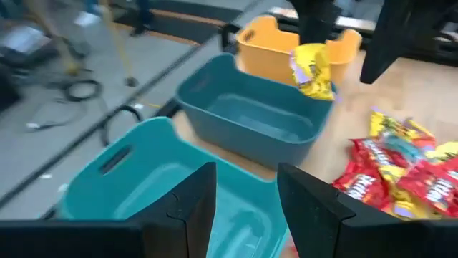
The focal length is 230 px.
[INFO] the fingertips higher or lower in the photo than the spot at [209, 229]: higher
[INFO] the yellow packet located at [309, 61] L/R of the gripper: right
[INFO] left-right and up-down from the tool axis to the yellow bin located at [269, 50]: 54 mm to the right, 50 mm up
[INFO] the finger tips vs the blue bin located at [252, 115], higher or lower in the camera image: lower
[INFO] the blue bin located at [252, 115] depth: 395 mm
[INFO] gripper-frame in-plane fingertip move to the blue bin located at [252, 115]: 25 mm to the right, 53 mm down
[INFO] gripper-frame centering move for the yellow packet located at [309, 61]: 62 mm to the right, 43 mm up
